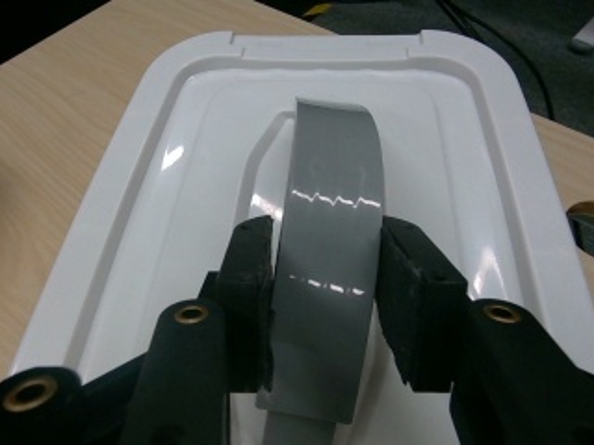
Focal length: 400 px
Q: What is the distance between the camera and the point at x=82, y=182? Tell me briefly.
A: About 32.7cm from the camera.
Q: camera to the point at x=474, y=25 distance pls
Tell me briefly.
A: Somewhere near 148.0cm.
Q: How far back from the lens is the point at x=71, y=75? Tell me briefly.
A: The depth is 40.4cm.
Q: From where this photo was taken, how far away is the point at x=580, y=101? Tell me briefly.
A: It's 124.9cm away.
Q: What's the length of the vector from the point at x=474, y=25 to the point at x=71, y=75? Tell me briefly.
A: Roughly 150.3cm in a straight line.
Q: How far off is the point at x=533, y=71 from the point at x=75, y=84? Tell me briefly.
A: The distance is about 140.7cm.
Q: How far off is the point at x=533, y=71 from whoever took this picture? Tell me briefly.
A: 132.5cm.
